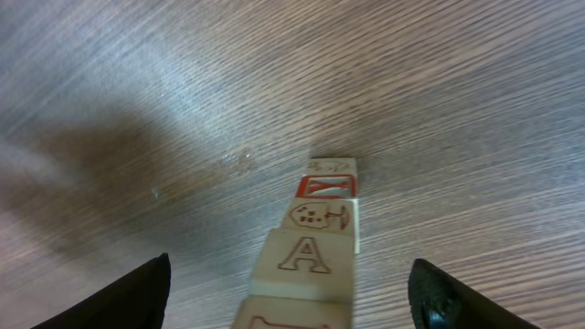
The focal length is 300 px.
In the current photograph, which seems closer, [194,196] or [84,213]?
[194,196]

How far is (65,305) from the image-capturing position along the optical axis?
0.985 feet

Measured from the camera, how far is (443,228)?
0.196 m

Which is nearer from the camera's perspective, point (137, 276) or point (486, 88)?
point (137, 276)

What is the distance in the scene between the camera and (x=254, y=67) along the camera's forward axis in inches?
7.15

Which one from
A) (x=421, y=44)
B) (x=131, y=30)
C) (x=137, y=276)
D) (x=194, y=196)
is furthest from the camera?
(x=194, y=196)

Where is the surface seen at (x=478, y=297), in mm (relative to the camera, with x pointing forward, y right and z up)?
(67, 43, -31)

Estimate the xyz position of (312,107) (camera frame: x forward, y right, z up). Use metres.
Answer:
(0.184, 0.014, 0.035)

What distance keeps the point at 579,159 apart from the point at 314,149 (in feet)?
0.493

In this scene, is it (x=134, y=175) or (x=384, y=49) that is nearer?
(x=384, y=49)

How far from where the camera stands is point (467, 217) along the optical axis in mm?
191

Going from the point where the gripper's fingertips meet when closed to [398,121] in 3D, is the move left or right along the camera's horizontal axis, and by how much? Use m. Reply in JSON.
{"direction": "right", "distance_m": 0.066}

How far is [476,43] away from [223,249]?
0.711ft

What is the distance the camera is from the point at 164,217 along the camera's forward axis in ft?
0.773

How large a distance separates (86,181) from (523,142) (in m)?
0.308

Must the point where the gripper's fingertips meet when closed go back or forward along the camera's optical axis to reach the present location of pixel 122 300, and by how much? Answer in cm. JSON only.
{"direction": "back", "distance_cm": 2.6}

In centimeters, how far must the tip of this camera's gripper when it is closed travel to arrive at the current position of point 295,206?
4.0

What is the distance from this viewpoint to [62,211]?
0.834ft

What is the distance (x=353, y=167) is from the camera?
0.567ft

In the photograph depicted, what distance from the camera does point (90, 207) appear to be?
0.246 m

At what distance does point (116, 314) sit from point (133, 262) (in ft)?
0.732

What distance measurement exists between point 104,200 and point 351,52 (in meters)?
0.221

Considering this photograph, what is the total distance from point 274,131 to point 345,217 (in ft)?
0.300

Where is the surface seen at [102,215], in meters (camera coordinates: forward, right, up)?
(0.247, -0.157, -0.043)

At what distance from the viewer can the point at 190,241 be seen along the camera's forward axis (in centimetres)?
23.9

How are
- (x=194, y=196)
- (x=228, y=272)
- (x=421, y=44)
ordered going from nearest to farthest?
(x=421, y=44)
(x=194, y=196)
(x=228, y=272)

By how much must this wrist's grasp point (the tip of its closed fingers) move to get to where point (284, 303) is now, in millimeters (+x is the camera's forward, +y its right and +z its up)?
(-13, -1, -4)
